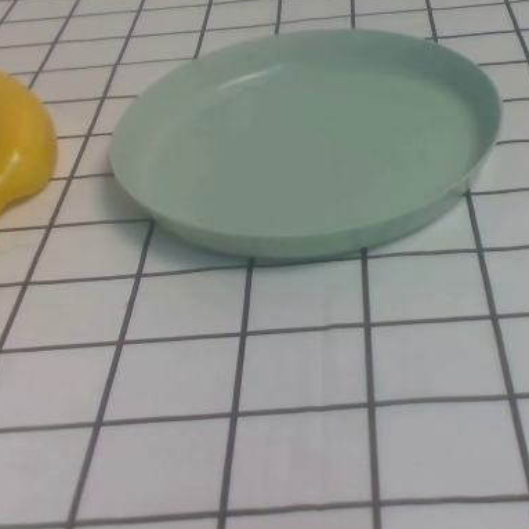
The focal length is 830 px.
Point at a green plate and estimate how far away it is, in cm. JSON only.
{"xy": [305, 142], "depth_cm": 41.3}
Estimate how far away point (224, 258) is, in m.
0.352
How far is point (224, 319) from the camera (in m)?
0.324
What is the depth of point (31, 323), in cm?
33.0
